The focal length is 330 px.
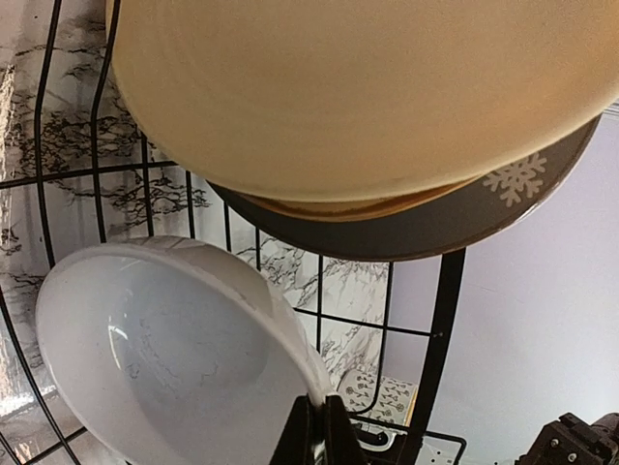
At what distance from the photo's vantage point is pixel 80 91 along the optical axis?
11.5cm

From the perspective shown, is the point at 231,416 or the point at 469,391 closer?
the point at 231,416

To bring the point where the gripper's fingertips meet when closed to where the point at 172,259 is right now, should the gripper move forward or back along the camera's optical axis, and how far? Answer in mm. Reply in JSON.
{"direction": "back", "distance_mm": 17}

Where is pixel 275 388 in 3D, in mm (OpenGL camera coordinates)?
(-16, -61, -124)

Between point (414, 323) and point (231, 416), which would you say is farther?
point (414, 323)

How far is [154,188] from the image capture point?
165 mm

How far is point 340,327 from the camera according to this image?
1.493ft

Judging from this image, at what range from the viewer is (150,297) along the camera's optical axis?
124 millimetres

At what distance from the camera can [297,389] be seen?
11.4cm

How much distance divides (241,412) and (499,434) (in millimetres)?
795

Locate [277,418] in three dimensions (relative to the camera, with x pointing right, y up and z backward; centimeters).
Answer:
(-1.6, -7.4, -12.2)

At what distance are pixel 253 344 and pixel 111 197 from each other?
0.334 feet

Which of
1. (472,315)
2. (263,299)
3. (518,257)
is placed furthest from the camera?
(472,315)

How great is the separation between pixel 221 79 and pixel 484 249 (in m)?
0.688

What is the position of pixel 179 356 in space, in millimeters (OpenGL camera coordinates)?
(-63, -54, -135)

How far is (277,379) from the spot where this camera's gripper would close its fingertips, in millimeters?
35

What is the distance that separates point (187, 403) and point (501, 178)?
166 mm

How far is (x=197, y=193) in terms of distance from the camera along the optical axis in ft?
0.644

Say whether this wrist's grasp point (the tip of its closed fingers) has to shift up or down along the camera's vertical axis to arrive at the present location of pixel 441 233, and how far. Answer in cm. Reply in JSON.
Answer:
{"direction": "up", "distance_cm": 5.5}

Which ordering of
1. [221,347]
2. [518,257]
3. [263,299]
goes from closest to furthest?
[263,299] < [221,347] < [518,257]

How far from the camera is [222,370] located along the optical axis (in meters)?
0.135

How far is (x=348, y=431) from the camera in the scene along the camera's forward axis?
70 millimetres

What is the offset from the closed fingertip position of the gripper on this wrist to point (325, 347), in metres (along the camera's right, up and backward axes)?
(0.012, -0.089, -0.323)

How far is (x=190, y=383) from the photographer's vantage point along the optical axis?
0.448 feet

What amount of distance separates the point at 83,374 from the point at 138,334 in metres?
0.033

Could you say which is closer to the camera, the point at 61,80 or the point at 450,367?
the point at 61,80

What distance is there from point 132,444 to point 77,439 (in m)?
0.055
